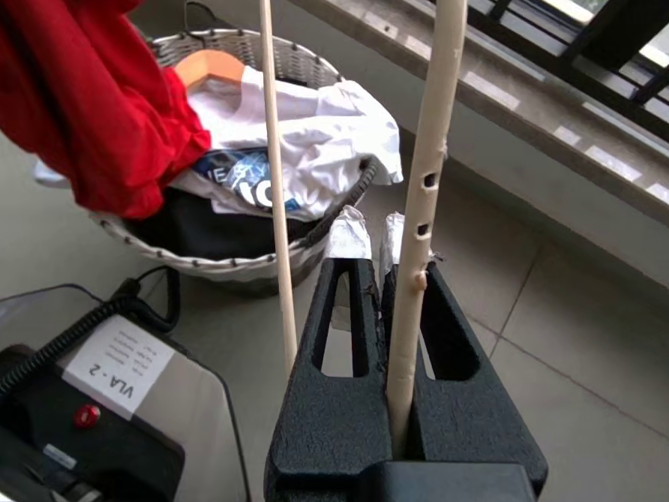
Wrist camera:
- For this image, determine the depth of the red garment seen at (54, 88).
A: 375 millimeters B: 144 millimeters C: 232 millimeters D: 605 millimeters
- A
- Measure how far the surface at (496, 335) and the red garment seen at (54, 88) are from each other.
A: 547 millimeters B: 842 millimeters
- B
- How long would a straight line from the surface at (144, 406) to the surface at (54, 27) be?
A: 435 millimeters B: 205 millimeters C: 1950 millimeters D: 921 millimeters
- A
